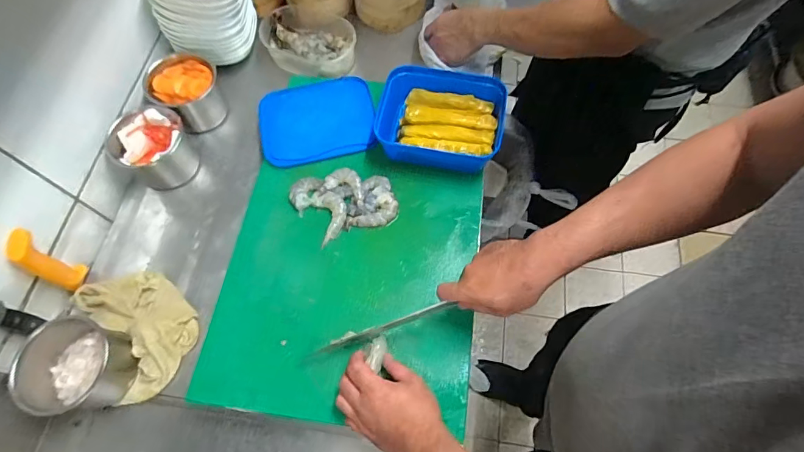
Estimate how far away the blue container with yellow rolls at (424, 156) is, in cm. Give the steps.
Edge pixels: (377, 107), (504, 128)
Actual size ≈ 22.1 cm
Size in the image = √((504 − 377)² + (128 − 107)²) = 129 px
Focal length ≈ 430 px
Depth = focal length × actual size / size in the image = 430 × 22.1 / 129 = 73.7 cm
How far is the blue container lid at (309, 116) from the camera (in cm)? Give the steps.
Edge pixels: (259, 134), (374, 109)
Actual size ≈ 21.6 cm
Size in the image = √((374 − 259)² + (134 − 109)²) = 118 px
Depth = focal length × actual size / size in the image = 430 × 21.6 / 118 = 78.7 cm
